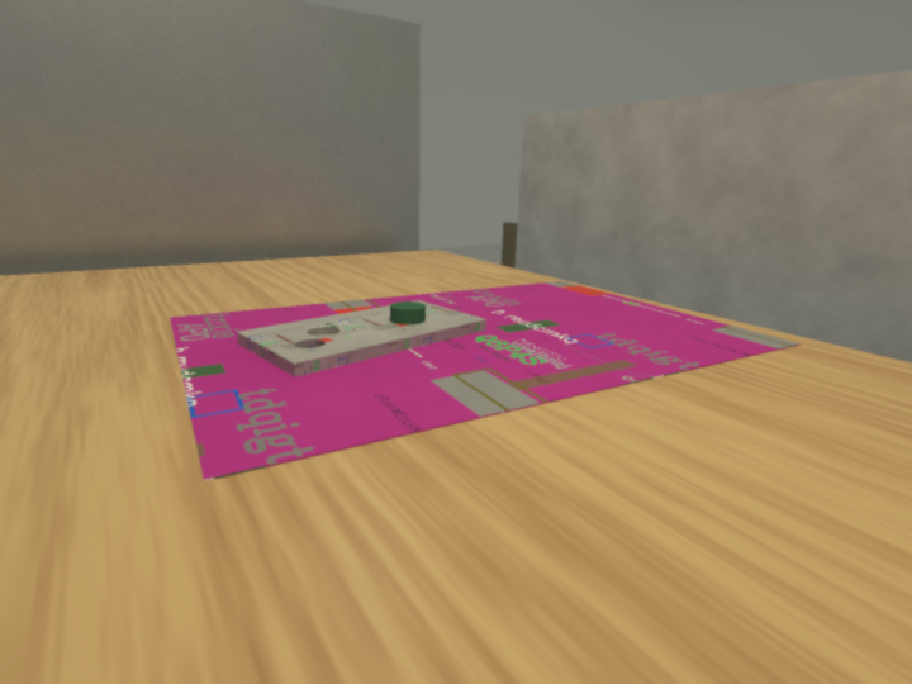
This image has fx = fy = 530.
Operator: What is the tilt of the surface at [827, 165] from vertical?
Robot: ~0°
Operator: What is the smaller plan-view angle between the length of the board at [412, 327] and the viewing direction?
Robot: ~46°
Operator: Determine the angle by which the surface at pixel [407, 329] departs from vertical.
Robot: ~88°
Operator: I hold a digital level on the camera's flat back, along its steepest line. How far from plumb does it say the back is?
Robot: ~17°
